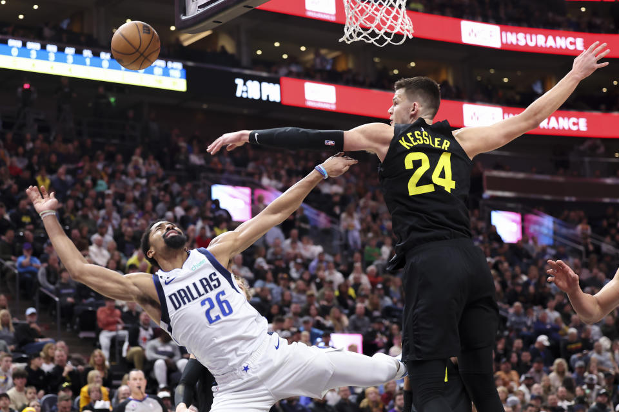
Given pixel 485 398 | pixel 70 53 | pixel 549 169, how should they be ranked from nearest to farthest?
1. pixel 485 398
2. pixel 70 53
3. pixel 549 169

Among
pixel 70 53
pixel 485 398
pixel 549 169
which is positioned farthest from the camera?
pixel 549 169

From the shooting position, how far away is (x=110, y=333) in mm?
14055

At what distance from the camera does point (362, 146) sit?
5129 millimetres

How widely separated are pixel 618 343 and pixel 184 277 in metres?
15.0

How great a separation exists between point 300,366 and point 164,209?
13.9m

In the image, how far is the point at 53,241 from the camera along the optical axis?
566 cm

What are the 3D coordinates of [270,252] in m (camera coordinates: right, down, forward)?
(-0.95, 1.12, 19.27)

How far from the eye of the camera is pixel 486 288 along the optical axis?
4973mm

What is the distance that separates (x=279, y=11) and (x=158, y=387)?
586 inches

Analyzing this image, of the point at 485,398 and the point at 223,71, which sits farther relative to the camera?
the point at 223,71

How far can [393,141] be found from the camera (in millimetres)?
5109

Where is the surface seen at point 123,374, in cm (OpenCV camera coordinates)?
(-317, 287, 1354)

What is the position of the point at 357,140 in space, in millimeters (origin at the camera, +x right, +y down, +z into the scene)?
(308, -419, 5094)

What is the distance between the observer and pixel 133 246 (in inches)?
660

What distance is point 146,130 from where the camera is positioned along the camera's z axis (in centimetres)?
2509

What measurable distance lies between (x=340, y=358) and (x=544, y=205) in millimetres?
27006

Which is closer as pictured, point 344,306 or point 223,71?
point 344,306

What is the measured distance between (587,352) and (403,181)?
47.2 ft

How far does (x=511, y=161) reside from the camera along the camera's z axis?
3366 centimetres

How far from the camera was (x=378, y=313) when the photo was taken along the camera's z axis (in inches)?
689

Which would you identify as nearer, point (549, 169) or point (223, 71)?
point (223, 71)

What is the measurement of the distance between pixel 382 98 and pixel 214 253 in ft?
73.2
